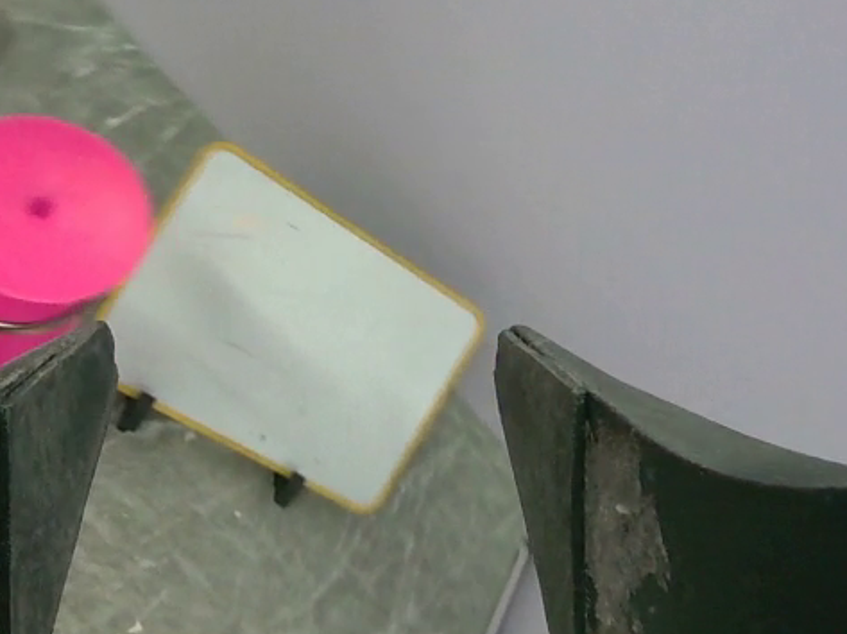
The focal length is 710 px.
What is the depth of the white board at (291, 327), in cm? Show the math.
Physical size ≈ 20.5 cm
Endpoints: (224, 441), (351, 228)
Apparent size = √((351 − 224)² + (441 − 228)²) = 248 px
Distance = focal length × physical size ÷ apparent size = 710 × 20.5 ÷ 248 = 58.7 cm
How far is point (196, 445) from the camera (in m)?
0.595
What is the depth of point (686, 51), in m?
0.454
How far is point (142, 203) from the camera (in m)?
0.270
